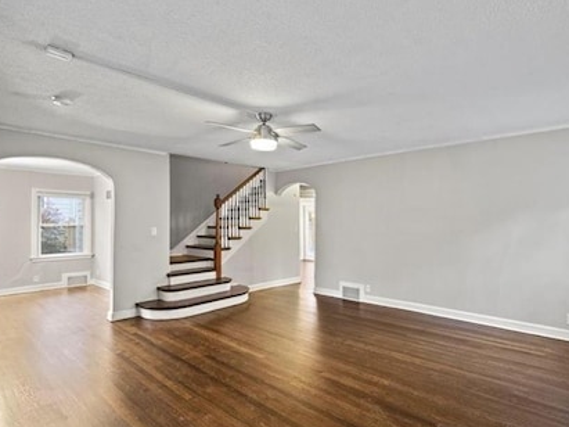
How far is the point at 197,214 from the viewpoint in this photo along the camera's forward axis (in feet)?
26.7

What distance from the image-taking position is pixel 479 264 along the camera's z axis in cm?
461

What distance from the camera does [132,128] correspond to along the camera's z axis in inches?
176

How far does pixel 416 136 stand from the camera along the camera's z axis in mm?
4678

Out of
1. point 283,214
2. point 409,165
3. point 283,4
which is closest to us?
point 283,4

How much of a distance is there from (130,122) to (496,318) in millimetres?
5261

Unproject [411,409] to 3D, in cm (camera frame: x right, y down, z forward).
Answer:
(99, 151, 254)

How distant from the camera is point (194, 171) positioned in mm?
8117

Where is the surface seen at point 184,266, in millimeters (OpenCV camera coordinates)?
(-1788, 993, 6513)

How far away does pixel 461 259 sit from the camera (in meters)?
4.80

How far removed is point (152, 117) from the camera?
13.1 feet

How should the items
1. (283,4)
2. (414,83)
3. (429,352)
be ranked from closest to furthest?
(283,4) < (414,83) < (429,352)

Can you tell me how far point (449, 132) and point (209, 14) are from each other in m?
3.50

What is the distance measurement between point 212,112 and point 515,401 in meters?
3.84

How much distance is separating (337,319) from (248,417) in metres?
2.73

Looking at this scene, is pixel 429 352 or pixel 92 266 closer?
pixel 429 352

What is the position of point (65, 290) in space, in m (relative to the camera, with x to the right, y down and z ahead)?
(-4.59, 1.65, 7.73)

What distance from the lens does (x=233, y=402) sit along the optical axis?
2.77 meters

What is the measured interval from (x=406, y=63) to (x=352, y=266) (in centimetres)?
430

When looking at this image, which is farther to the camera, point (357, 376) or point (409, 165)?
point (409, 165)

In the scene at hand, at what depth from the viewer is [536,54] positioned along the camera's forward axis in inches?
91.6

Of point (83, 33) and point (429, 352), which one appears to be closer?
point (83, 33)

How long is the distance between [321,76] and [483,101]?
170 centimetres
